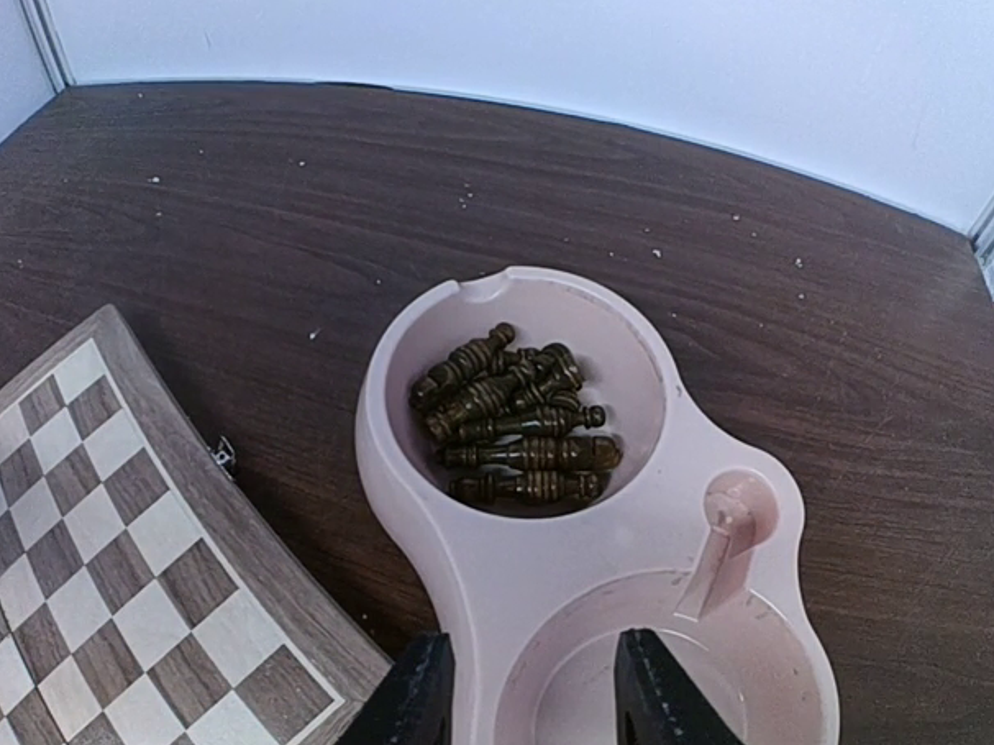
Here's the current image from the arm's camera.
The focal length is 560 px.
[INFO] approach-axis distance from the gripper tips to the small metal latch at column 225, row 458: 13.9 centimetres
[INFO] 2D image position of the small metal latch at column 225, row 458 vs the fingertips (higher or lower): Higher
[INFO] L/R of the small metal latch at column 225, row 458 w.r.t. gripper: Left
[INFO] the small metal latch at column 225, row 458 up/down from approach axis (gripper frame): 5.3 centimetres down
